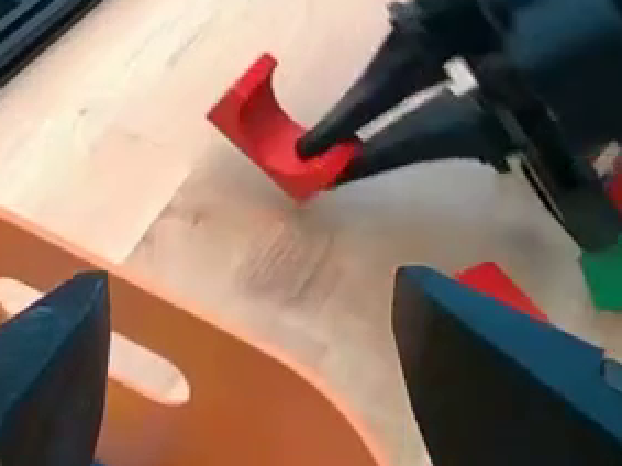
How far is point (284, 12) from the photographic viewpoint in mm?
439

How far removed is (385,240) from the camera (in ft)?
1.13

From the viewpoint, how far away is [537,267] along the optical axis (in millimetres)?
358

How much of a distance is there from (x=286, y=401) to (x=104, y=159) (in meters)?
0.21

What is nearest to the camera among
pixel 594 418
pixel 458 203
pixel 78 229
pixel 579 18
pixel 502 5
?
pixel 594 418

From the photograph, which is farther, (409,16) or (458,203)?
(458,203)

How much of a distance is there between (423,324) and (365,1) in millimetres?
401

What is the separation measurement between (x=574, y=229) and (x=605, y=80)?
0.304 ft

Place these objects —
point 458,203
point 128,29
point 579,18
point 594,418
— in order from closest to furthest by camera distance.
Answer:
point 594,418, point 579,18, point 458,203, point 128,29

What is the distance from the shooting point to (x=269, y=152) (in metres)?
0.32

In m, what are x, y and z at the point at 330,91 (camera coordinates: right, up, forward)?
(0.010, 0.079, 0.403)

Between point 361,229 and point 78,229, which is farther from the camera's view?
point 361,229

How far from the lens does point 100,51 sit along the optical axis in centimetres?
37.9

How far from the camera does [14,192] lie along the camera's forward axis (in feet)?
1.01

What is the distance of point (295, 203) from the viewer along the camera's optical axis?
346 millimetres

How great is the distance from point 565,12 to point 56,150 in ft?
0.74

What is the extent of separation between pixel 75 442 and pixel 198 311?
0.07 metres

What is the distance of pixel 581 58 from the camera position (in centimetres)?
24.0

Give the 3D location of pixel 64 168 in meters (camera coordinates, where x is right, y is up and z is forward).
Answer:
(-0.117, 0.031, 0.325)

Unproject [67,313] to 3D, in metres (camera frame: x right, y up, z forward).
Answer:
(-0.031, -0.010, 0.086)

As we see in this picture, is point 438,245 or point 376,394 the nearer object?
point 376,394

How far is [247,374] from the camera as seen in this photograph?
0.17m

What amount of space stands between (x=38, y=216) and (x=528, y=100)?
0.21 meters
